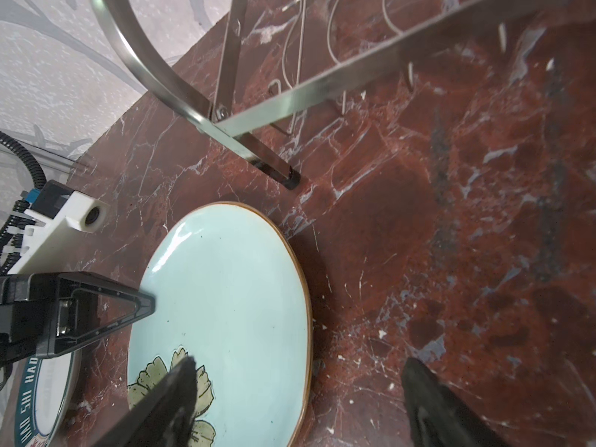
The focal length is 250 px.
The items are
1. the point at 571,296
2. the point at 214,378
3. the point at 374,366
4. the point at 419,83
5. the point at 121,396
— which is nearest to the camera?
the point at 571,296

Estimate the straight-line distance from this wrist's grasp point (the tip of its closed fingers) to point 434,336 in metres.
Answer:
0.081

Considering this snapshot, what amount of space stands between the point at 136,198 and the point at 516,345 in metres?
0.441

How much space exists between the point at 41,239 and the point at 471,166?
341mm

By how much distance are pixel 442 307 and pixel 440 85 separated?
0.128 m

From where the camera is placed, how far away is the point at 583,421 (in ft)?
0.321

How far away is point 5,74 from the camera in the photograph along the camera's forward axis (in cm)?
46.9

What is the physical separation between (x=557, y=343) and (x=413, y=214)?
0.080 metres

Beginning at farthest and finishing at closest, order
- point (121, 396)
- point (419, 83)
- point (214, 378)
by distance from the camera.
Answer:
1. point (121, 396)
2. point (214, 378)
3. point (419, 83)

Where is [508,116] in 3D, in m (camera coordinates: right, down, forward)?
(0.113, -0.054, 0.137)

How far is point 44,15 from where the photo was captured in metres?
0.388

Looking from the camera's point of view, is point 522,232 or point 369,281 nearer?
point 522,232

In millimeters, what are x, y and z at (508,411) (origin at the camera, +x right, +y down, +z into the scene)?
(92, 76, 109)

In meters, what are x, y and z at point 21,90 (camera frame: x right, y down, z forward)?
(-0.551, -0.250, 0.498)

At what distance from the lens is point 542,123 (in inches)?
5.05

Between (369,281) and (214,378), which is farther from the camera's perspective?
(214,378)

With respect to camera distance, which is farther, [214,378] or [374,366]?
[214,378]

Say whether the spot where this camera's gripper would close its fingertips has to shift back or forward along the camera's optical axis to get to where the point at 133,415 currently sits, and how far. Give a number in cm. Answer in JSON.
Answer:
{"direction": "back", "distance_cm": 2.8}

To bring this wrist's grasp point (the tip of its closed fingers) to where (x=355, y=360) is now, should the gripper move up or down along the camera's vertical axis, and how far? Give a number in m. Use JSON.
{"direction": "down", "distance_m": 0.025}

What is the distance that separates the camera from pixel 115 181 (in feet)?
1.463

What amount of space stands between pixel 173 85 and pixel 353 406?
0.623 feet

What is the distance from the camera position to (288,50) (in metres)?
0.259

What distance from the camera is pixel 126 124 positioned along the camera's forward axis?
0.485m

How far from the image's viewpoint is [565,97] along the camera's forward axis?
12.6 cm

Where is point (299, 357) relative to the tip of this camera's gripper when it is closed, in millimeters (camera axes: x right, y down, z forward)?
(2, 27, 62)

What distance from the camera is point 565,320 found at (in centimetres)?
10.7

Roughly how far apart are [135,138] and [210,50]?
0.663 feet
